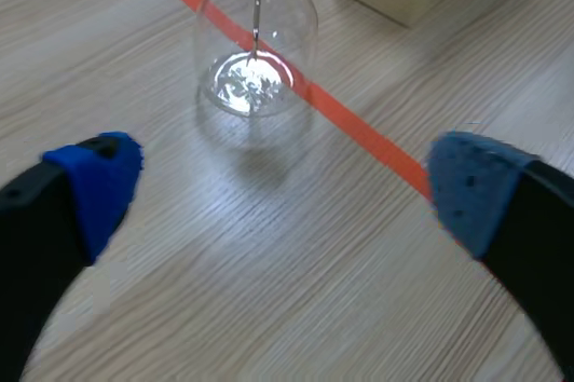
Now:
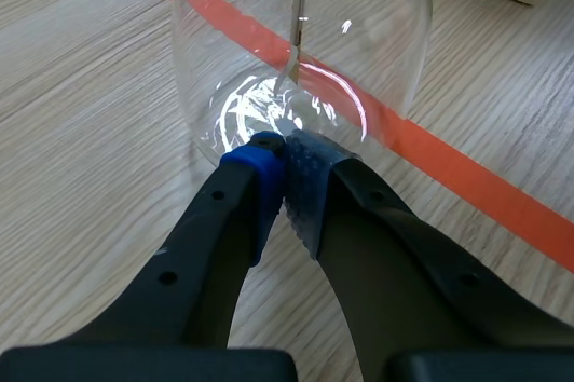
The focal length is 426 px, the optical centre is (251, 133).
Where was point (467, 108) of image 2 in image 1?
[353, 82]
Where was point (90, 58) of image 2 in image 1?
[140, 39]
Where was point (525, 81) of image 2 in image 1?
[390, 70]
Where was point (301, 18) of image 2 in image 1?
[254, 29]
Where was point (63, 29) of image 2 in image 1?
[123, 20]
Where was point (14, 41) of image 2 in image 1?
[93, 25]
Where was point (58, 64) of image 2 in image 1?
[122, 41]
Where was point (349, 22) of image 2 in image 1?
[275, 32]
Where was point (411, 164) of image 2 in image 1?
[316, 109]
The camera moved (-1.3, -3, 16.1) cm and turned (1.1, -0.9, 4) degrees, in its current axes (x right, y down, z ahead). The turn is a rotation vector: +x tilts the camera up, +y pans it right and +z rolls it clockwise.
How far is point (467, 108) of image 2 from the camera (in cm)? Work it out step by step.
Same point in image 1: (353, 82)
Lens distortion: small
Corrected for the turn = (353, 82) rotated by (-1.1, 0.9, -4) degrees = (356, 83)
Parallax in x = 356 - 467 = -111 px
Pixels from centre = 356 - 251 = 105 px
Depth = (focal length · move right - pixels from centre · move ahead) / parallax = (426 · (-1.3) - 105 · 16.1) / (-111) = (-553.8 - 1690.5) / (-111) = -2244.3 / (-111) = 20.2 cm
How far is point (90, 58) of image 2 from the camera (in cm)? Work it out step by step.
Same point in image 1: (140, 39)
Lens distortion: small
Corrected for the turn = (140, 39) rotated by (-1.1, 0.9, -4) degrees = (142, 56)
Parallax in x = 142 - 90 = 52 px
Pixels from centre = 142 - 251 = -109 px
Depth = (focal length · move right - pixels from centre · move ahead) / parallax = (426 · (-1.3) - (-109) · 16.1) / 52 = (-553.8 - (-1754.9)) / 52 = 1201.1 / 52 = 23.1 cm
